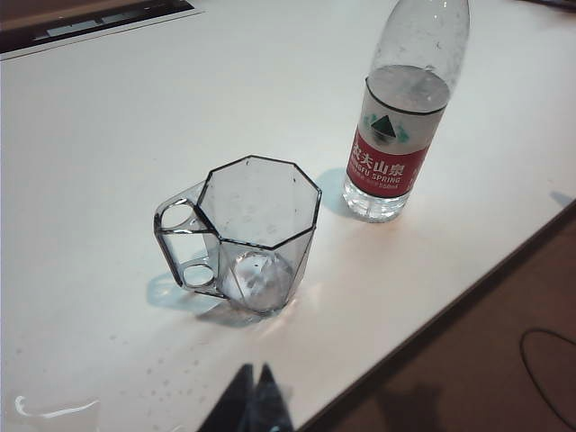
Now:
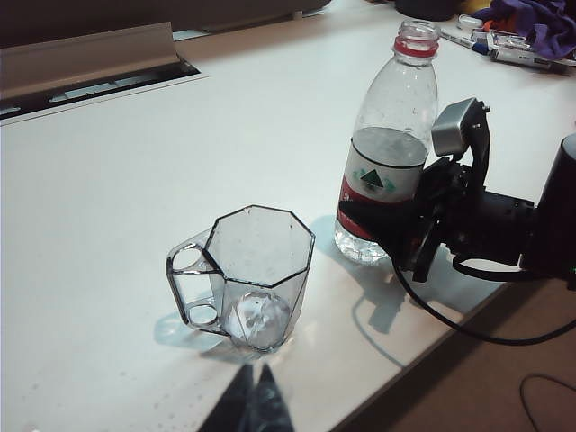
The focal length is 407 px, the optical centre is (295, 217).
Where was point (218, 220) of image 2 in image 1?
[211, 172]
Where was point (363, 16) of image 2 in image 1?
out of view
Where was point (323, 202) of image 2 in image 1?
[331, 154]
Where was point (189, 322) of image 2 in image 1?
[183, 284]
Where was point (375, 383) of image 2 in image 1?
[384, 348]
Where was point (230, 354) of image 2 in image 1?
[229, 316]
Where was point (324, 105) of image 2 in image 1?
[331, 46]
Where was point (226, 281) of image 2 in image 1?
[221, 242]
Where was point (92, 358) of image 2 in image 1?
[79, 321]
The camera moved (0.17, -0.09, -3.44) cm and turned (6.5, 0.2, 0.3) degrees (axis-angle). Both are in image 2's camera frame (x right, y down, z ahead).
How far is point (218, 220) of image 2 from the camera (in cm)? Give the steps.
Same point in image 1: (211, 172)
Lens distortion: small
Without the rotation = (211, 172) rotated by (-6.5, -0.2, -0.3) degrees = (210, 219)
Disparity in x = 210 − 218 = -8 px, too small to triangulate
Estimated depth ≈ 29.0 cm
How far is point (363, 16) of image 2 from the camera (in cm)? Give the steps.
Same point in image 1: out of view, so can't triangulate
Estimated depth ≈ 98.1 cm
